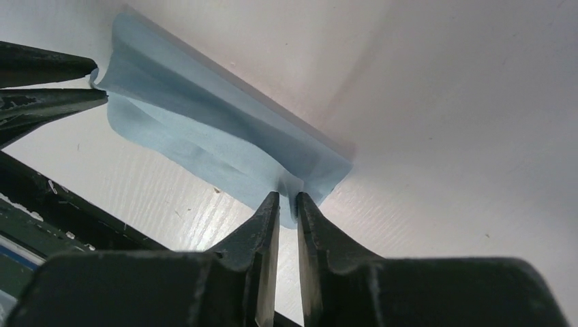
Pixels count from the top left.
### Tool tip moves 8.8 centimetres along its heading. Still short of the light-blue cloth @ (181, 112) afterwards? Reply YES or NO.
NO.

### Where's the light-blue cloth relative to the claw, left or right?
Left.

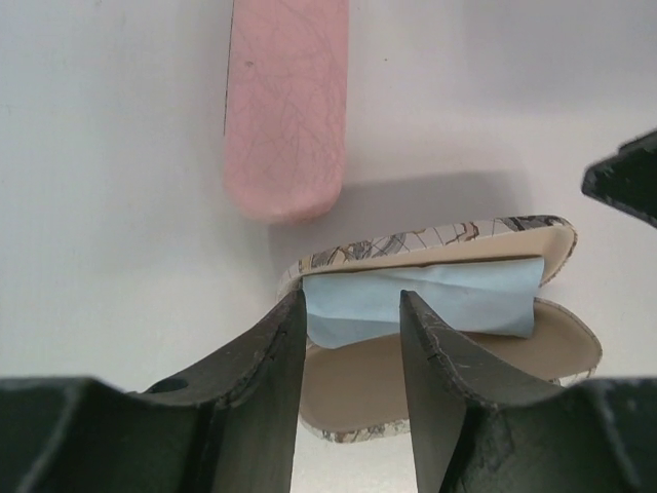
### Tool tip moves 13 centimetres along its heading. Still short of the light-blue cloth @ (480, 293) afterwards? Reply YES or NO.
NO.

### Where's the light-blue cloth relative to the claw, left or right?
Right.

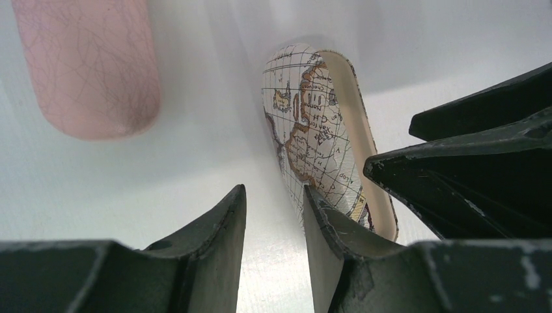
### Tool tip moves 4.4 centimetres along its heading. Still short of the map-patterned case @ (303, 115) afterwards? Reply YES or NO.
NO.

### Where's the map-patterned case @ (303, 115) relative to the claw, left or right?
Right.

